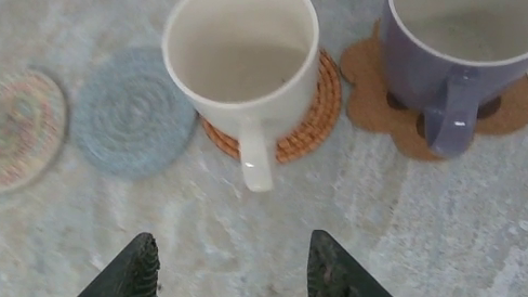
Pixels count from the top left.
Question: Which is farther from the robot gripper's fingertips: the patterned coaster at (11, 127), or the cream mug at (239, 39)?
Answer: The patterned coaster

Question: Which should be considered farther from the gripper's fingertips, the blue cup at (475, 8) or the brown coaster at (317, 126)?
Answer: The blue cup

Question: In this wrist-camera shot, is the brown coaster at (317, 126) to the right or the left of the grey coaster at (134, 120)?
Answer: Right

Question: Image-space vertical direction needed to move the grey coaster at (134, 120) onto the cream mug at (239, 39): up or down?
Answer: Up

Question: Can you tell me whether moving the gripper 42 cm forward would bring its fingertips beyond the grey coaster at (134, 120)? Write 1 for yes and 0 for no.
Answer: 1

